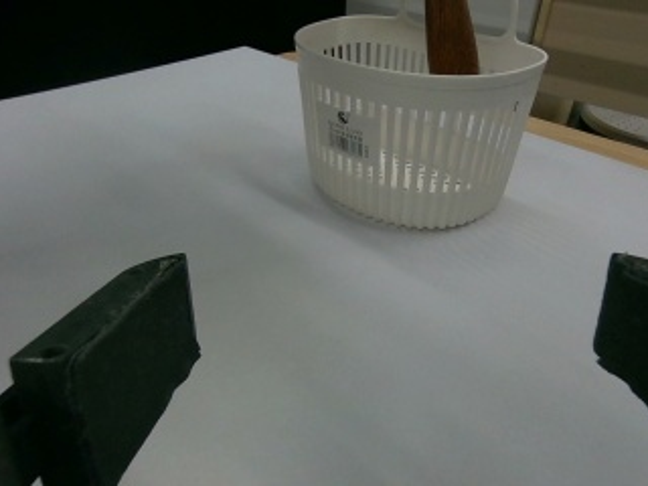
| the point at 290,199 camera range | 318 millimetres |
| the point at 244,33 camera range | 1116 millimetres |
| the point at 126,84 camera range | 526 millimetres |
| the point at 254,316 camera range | 229 millimetres |
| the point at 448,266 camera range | 256 millimetres |
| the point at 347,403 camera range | 187 millimetres |
